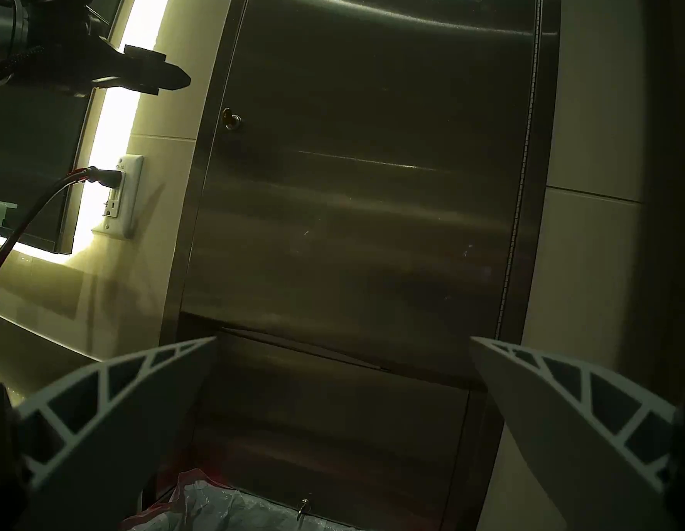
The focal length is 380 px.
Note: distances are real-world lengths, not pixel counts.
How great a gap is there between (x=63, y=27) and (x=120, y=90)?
27.9 cm

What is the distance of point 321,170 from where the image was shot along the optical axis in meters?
0.445

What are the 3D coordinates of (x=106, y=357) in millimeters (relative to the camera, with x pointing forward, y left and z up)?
(515, 340, -135)

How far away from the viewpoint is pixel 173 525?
0.478 meters

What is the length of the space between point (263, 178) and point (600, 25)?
45.6cm

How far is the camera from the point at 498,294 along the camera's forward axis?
40.4cm

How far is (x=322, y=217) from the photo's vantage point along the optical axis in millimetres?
444

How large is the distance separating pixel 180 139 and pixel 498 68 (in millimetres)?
418

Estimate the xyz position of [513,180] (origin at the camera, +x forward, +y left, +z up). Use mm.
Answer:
(399, -190, 93)

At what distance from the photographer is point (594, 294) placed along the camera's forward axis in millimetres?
390

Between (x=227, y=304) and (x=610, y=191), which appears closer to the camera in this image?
(x=610, y=191)

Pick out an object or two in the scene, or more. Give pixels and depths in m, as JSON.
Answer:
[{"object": "wall outlet", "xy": [122, 194], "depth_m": 0.503}]

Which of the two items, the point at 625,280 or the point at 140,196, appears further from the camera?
the point at 140,196

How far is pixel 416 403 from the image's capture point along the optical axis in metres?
0.442

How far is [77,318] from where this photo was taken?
0.526 metres

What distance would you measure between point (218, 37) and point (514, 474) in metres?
0.684

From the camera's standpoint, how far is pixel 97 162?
49.9 cm
